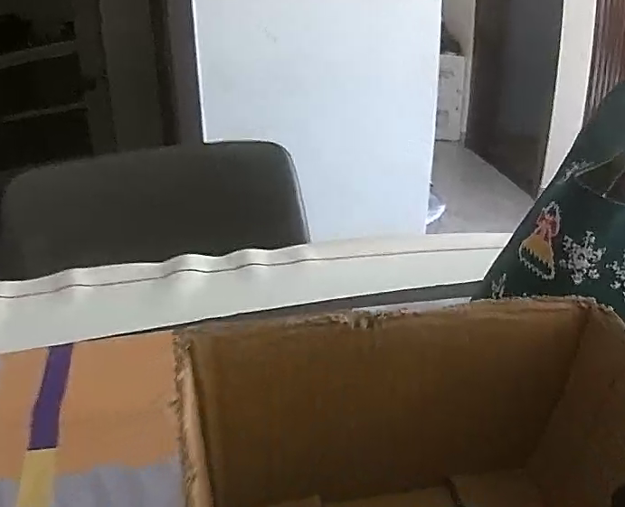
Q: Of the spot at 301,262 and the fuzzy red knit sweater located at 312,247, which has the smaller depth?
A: Fuzzy red knit sweater not found.
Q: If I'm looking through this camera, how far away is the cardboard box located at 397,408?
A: About 0.29 m.
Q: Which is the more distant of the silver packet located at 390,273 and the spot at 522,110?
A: Silver packet not found.
